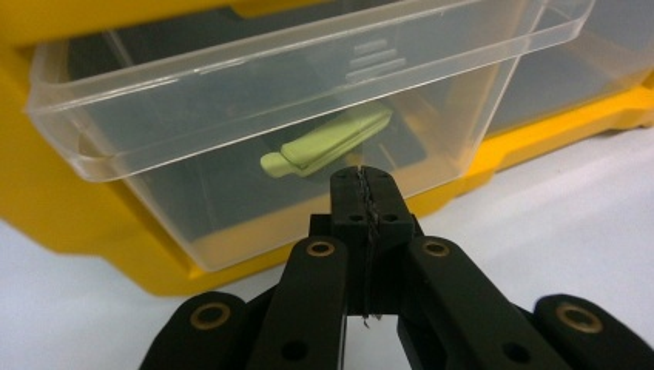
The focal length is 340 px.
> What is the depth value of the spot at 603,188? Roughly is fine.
7 inches.
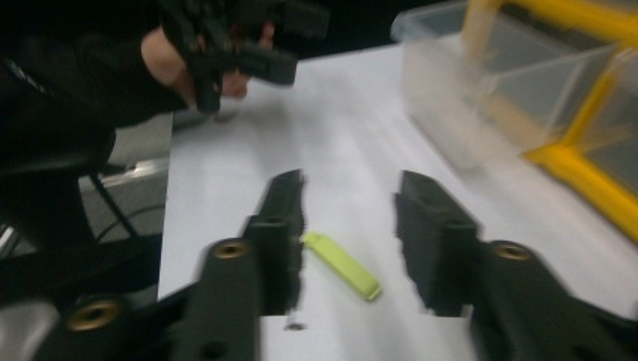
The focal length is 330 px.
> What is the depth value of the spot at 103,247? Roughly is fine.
14 inches.
